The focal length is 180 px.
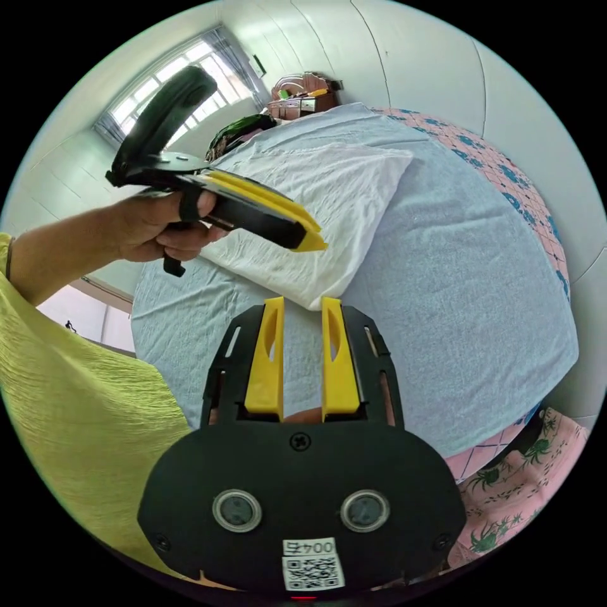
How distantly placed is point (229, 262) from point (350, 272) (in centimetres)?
23.2

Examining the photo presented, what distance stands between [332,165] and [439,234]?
29.6 centimetres

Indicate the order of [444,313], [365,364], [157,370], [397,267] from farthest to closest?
[157,370]
[397,267]
[444,313]
[365,364]

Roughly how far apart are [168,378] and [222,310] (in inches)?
8.29

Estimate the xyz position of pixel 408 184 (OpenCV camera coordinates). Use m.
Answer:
(0.201, -0.239, 0.256)

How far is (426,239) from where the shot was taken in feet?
0.71

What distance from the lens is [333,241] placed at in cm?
24.7

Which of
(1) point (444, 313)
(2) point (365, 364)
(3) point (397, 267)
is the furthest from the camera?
(3) point (397, 267)

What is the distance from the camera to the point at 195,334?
1.018ft

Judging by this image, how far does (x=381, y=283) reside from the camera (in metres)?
0.22

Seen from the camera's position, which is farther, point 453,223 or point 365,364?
point 453,223

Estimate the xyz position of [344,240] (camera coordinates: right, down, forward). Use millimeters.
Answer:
(58, -99, 243)

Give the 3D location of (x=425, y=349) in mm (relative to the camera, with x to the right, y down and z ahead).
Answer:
(143, 48, 176)

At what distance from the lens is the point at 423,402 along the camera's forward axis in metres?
0.16

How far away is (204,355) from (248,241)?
23.1 centimetres

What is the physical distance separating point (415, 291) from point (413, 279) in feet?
0.06

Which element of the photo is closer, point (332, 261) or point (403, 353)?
point (403, 353)

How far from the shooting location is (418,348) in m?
0.18

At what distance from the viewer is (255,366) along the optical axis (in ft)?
0.24

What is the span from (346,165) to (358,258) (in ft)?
0.88

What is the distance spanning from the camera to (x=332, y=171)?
0.33 meters

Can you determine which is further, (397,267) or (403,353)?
(397,267)

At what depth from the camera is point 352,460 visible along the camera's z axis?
40 mm
